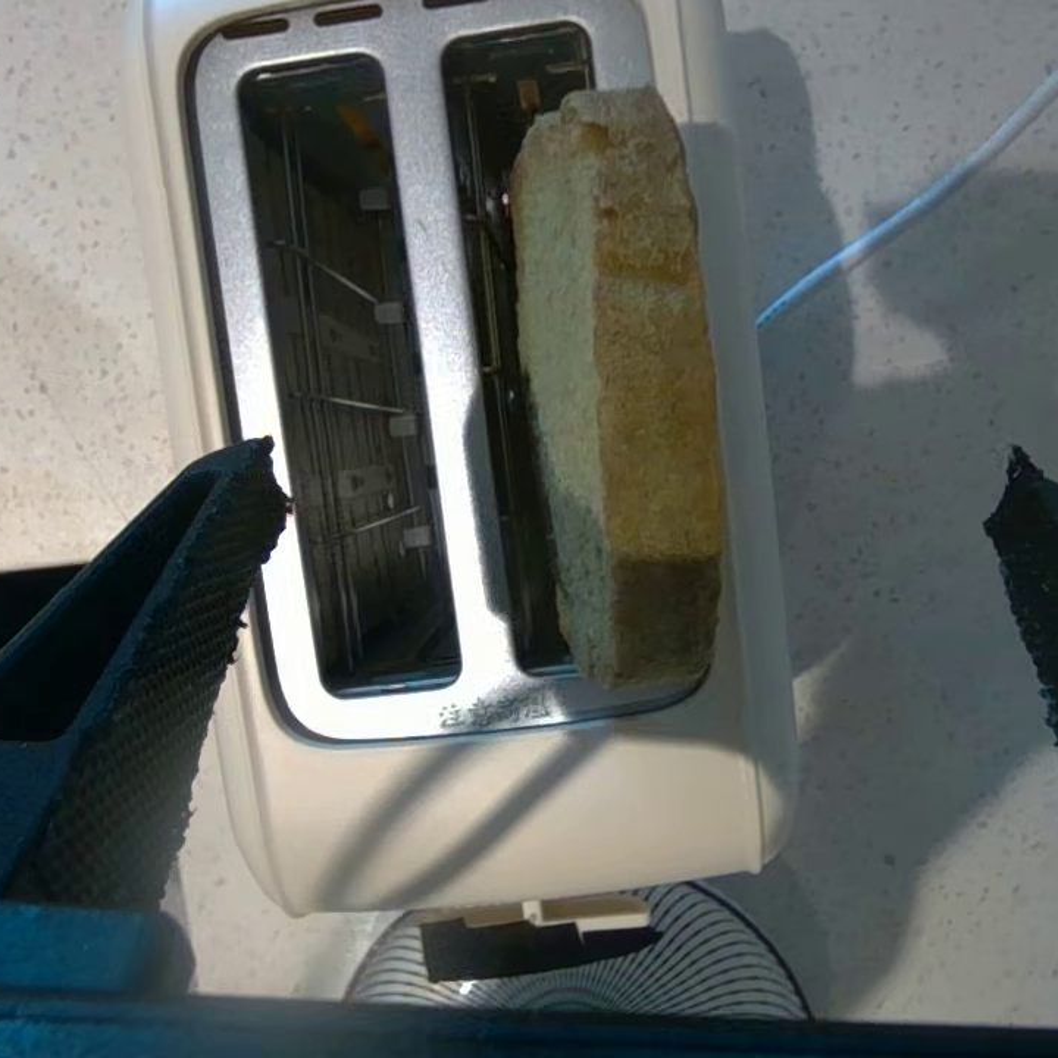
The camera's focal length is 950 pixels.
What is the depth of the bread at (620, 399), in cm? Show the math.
Actual span ≈ 8.8 cm
Endpoints: (584, 90), (655, 687)
Span in the image = √((655 - 584)² + (687 - 90)²) = 601 px
Depth = focal length · actual span / span in the image = 950 · 8.8 / 601 = 13.9 cm
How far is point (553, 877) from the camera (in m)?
0.207
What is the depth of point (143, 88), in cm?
19.0
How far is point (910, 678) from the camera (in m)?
0.365
